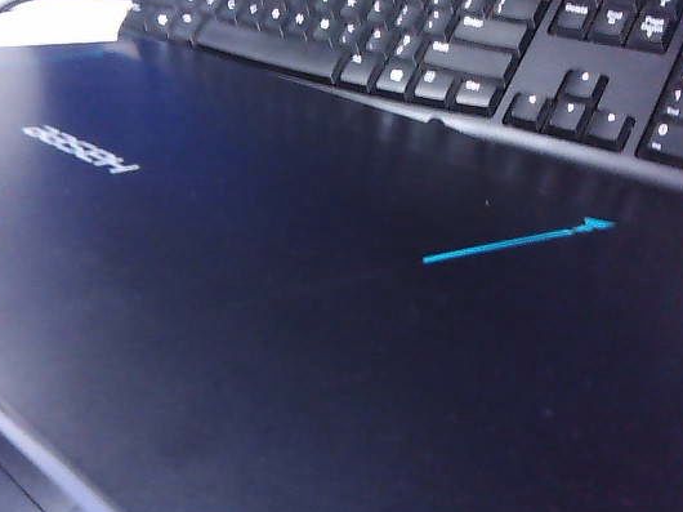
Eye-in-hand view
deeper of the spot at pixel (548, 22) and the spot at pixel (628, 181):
The spot at pixel (548, 22)
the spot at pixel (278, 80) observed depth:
34.7 centimetres
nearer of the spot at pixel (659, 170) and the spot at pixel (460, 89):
The spot at pixel (659, 170)
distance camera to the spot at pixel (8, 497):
19.5 centimetres
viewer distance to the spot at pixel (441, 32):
32.5 centimetres
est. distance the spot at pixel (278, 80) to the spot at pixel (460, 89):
10.8 centimetres
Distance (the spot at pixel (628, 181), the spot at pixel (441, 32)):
13.2 centimetres
